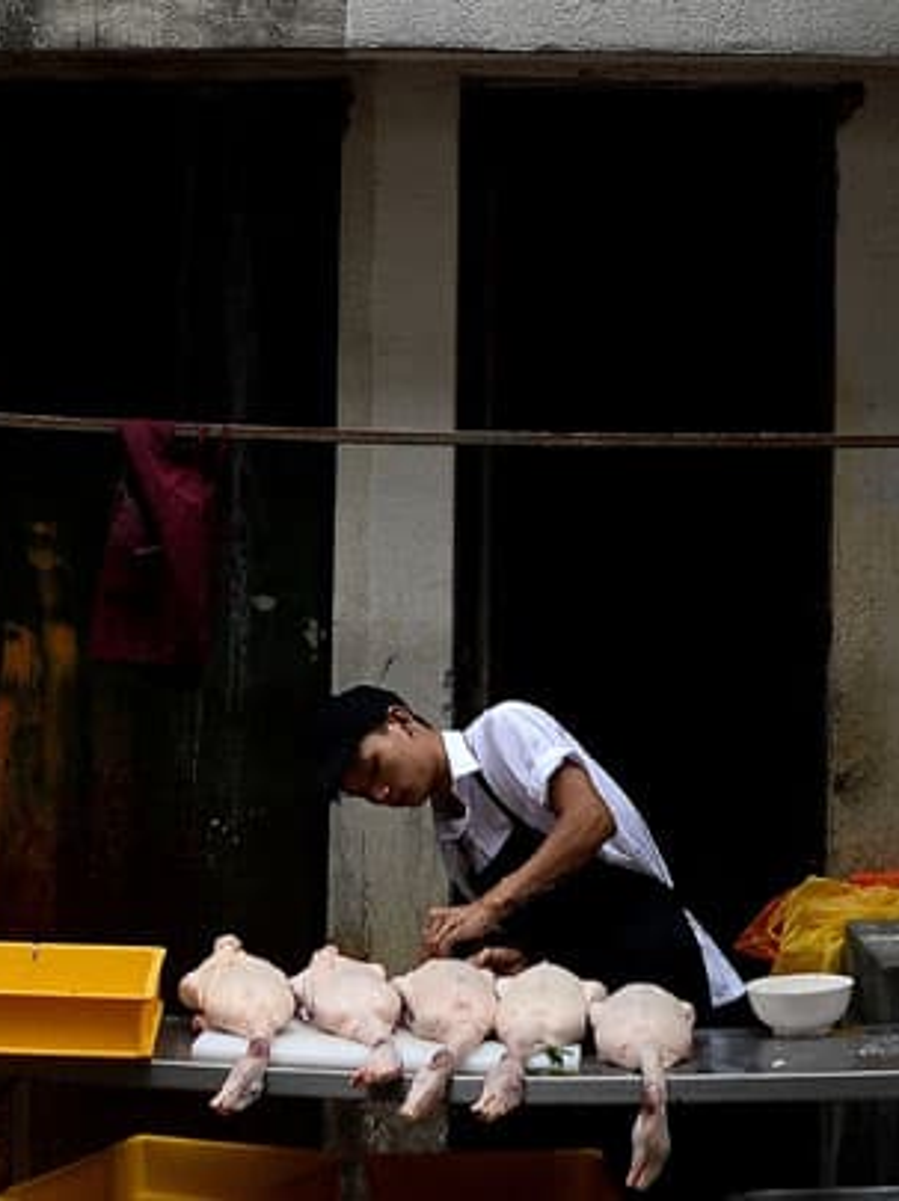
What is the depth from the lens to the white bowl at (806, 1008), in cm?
451.6
